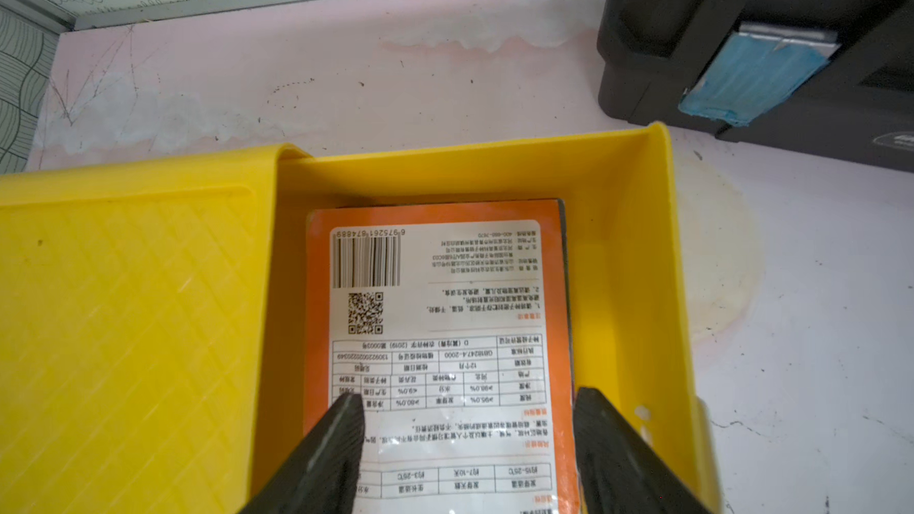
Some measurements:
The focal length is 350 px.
Along where the gripper points, the separation between its tips and the orange-edged seed bag at (442, 338) is 46 millimetres.
With the gripper as reference, the orange-edged seed bag at (442, 338) sits to the left.
